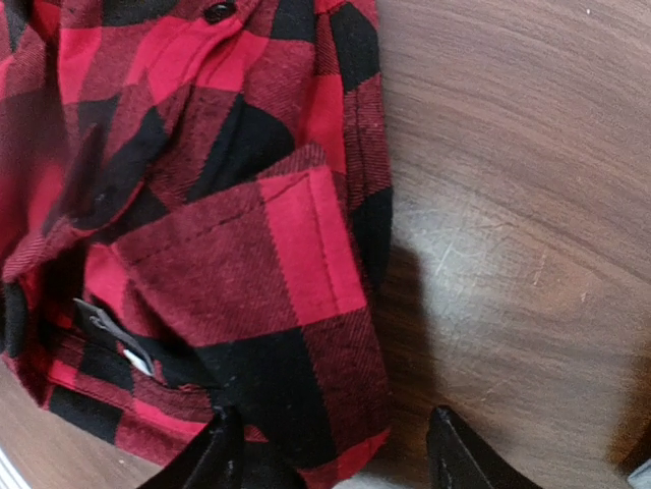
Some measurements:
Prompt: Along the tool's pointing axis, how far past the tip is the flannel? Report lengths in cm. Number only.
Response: 2.5

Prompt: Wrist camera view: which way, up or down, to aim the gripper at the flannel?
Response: up

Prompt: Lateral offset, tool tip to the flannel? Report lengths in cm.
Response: left by 3.8

